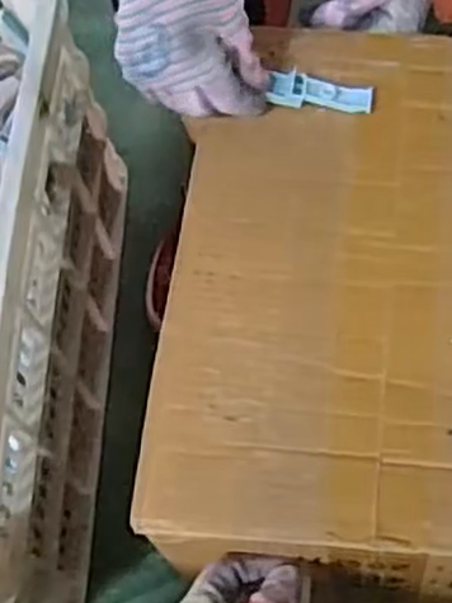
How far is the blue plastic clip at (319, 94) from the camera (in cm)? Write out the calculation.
Edge pixels: (267, 86), (373, 102)
Actual span ≈ 7.8 cm
Span in pixels = sqrt((373 - 267)^2 + (102 - 86)^2) = 107 px
Focal length ≈ 880 px
Distance = focal length * actual span / span in pixels = 880 * 7.8 / 107 = 64.1 cm
